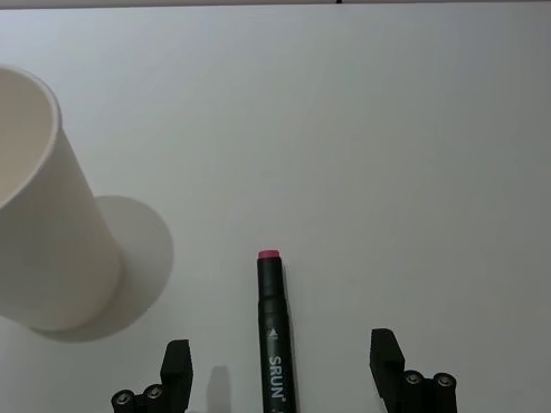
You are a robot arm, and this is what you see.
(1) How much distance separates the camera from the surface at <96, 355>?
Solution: 23.0cm
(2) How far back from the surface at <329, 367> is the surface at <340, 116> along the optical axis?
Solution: 8.8cm
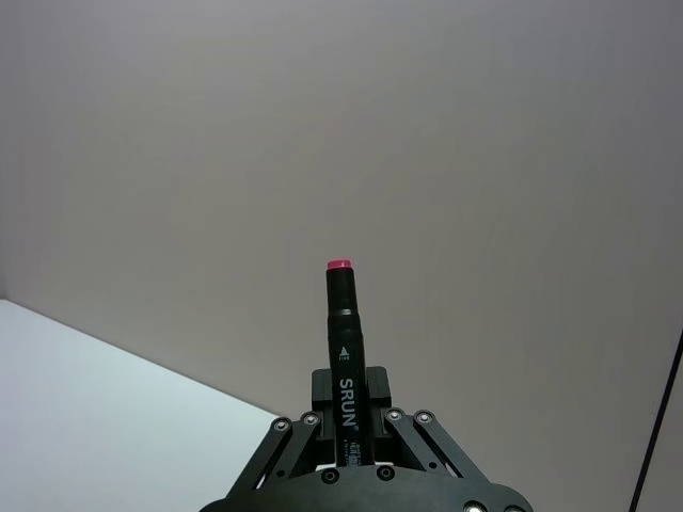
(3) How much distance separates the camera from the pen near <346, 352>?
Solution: 15.7cm
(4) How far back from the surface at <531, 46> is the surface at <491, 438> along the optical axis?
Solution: 6.3cm
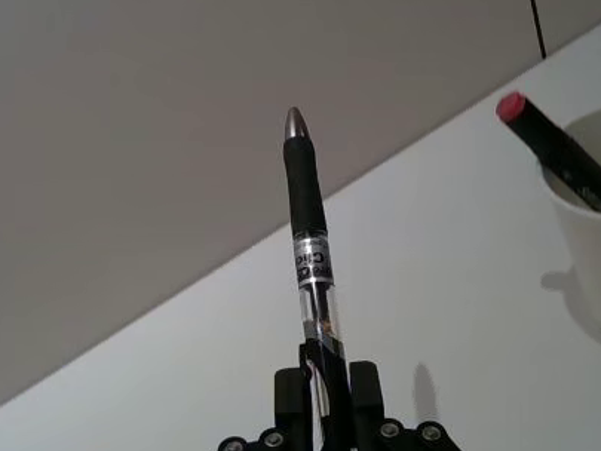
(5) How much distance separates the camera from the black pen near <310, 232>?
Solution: 18.9cm
